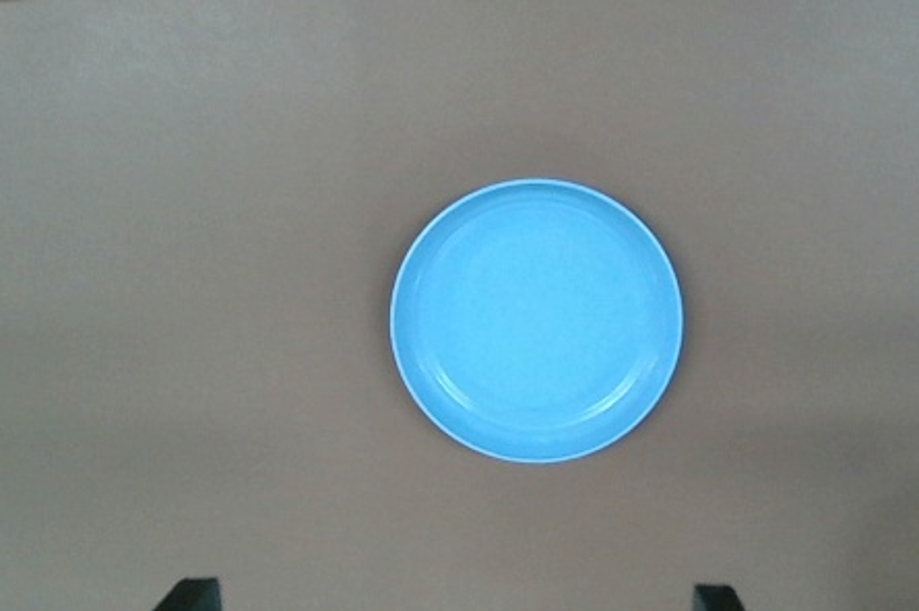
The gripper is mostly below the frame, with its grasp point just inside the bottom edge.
Operator: What's the image-vertical offset of the blue plate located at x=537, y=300 from the gripper's line in the wrist camera? Give it in cm. Roughly is fine. Just the number. Use signs: + is up.
Robot: 2
Operator: Tell me the sideways distance I'd have to cover to line up with the blue plate. Give it in cm. Roughly is fine. Just the number. Positive means right.
Robot: 3
